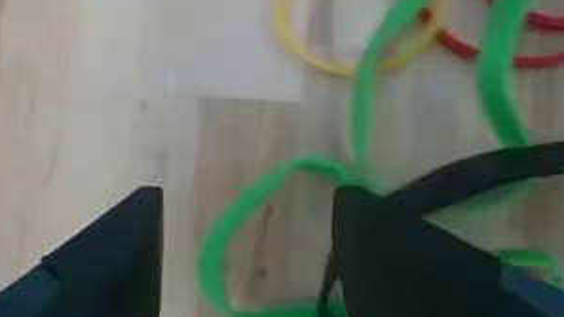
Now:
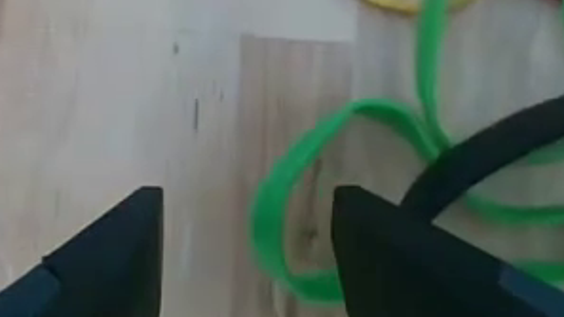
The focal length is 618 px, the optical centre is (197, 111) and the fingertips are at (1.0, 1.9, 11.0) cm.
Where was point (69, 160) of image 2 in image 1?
[53, 204]
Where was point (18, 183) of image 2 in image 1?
[9, 226]
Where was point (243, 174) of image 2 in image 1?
[199, 221]
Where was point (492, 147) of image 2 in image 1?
[428, 190]
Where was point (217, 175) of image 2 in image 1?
[179, 220]
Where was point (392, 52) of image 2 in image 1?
[332, 113]
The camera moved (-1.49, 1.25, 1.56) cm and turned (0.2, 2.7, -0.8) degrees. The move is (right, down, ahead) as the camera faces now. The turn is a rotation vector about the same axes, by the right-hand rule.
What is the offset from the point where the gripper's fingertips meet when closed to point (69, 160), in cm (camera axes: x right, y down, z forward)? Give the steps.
Same point in image 1: (53, 204)
Lens distortion: small
Corrected for the turn = (53, 204) rotated by (-0.2, -2.7, 0.8) degrees = (21, 205)
Shift in x = 21 - 69 = -48 px
Pixels from centre = 21 - 197 = -176 px
Depth = (focal length * move right - pixels from centre * move ahead) / shift = (618 * (-1.49) - (-176) * 1.56) / (-48) = (-920.82 - (-274.56)) / (-48) = -646.26 / (-48) = 13.5 cm
Right of the camera = (x - centre x) * depth / focal length = (69 - 197) * 13.5 / 618 = -2.8 cm
Down from the camera = (y - centre y) * depth / focal length = (160 - 111) * 13.5 / 618 = 1.1 cm
Offset = (right, down, depth) - fingertips = (-2.8, 1.1, 13.5) - (1.0, 1.9, 11.0) = (-3.8, -0.8, 2.5) cm
Between the fingers? no
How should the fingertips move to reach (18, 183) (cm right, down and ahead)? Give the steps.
Same point in image 1: (9, 226)
Lens distortion: small
Corrected for the turn = (9, 226) rotated by (-0.2, -2.7, 0.8) degrees = (-25, 227)
Shift in y = 227 - 183 = 44 px
Pixels from centre = 227 - 111 = 116 px
Depth = (focal length * move down - pixels from centre * move ahead) / shift = (618 * 1.25 - 116 * 1.56) / 44 = (772.5 - 180.96) / 44 = 591.54 / 44 = 13.4 cm
Right of the camera = (x - centre x) * depth / focal length = (18 - 197) * 13.4 / 618 = -3.9 cm
Down from the camera = (y - centre y) * depth / focal length = (183 - 111) * 13.4 / 618 = 1.6 cm
Offset = (right, down, depth) - fingertips = (-3.9, 1.6, 13.4) - (1.0, 1.9, 11.0) = (-4.9, -0.3, 2.4) cm
Between the fingers? no
